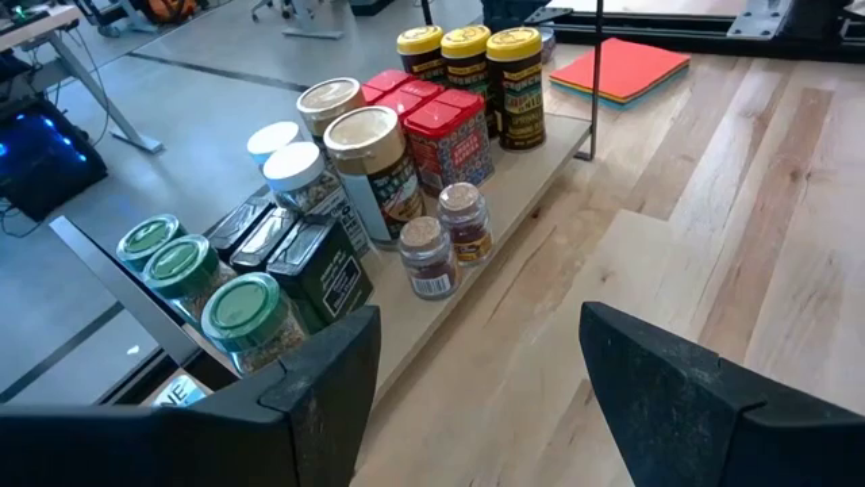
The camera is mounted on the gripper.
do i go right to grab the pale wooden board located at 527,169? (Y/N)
Y

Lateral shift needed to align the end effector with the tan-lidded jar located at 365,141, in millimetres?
left: 61 millimetres

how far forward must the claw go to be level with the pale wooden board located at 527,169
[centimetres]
33.2 centimetres

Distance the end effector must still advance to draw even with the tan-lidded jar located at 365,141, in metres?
0.223 metres

